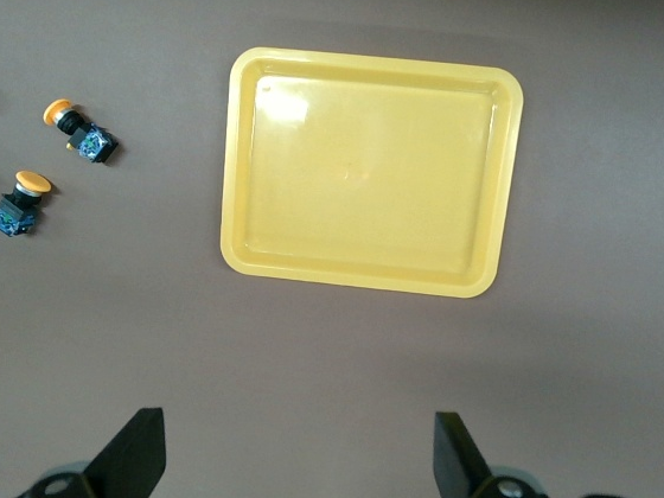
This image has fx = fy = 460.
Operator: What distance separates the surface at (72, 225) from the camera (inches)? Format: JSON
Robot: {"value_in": 23.5}
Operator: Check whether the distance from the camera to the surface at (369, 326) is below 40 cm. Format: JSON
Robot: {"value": false}
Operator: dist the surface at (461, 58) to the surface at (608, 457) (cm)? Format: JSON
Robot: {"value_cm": 54.5}
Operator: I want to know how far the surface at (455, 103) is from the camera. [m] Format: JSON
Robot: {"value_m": 0.544}
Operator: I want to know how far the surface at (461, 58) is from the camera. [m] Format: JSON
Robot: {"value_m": 0.536}
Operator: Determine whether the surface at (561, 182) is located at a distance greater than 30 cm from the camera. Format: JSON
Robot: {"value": true}
